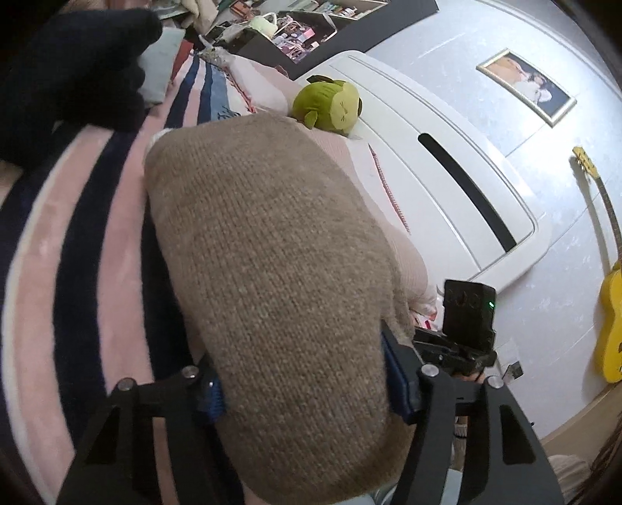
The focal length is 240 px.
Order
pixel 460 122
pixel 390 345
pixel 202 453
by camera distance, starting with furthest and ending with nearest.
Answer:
pixel 460 122 → pixel 390 345 → pixel 202 453

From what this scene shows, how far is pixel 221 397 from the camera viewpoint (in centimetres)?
7.1

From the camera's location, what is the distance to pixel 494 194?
60.3 centimetres

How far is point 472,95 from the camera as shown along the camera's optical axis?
2.428 ft

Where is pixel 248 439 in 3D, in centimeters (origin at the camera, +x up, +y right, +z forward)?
(-6.4, -2.2, 6.6)

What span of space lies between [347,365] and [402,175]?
85.8 cm

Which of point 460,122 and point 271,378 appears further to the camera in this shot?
point 460,122

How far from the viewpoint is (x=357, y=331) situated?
8.5 cm

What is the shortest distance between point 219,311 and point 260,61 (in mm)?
1545

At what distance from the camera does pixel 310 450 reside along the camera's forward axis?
64 mm

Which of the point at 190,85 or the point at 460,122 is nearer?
the point at 190,85

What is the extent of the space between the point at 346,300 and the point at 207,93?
0.694 m

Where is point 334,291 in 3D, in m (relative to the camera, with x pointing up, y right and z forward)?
(-0.011, 0.010, 0.090)

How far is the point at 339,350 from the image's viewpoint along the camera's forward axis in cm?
7.9

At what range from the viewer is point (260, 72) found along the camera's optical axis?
33.49 inches

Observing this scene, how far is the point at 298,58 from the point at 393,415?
1.722m

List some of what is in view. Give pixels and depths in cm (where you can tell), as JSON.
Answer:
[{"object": "tan knit garment", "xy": [280, 295], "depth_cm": 8.5}, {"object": "striped bed", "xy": [78, 272]}]

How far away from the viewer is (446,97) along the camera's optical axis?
2.696 feet
